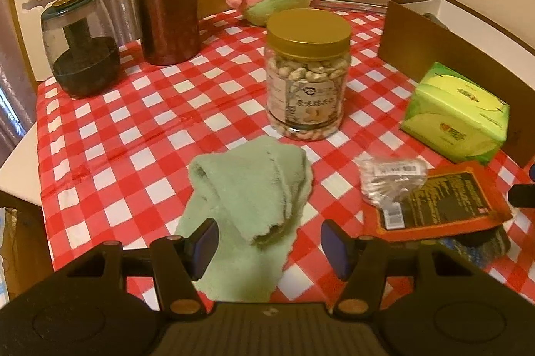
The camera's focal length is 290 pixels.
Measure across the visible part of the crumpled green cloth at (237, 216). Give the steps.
Actual size ≈ 11.2 cm
Edges: (188, 201), (296, 236)
Size in the image = √((296 - 188)² + (236 - 201)²) = 114 px
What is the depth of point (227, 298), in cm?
22.4
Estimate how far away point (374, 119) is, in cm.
38.2
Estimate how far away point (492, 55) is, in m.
0.47
